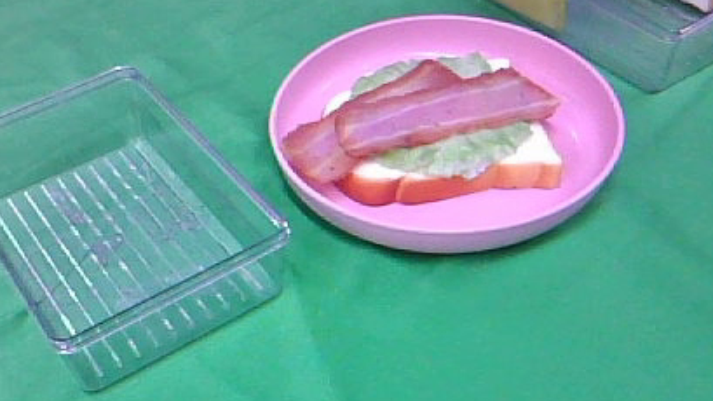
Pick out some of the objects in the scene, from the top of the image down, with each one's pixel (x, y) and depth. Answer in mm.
bacon slice: [499, 98], 526 mm
pink plate: [588, 129], 528 mm
bacon slice: [314, 150], 510 mm
green lettuce leaf: [468, 154], 503 mm
white bread slice: [536, 164], 502 mm

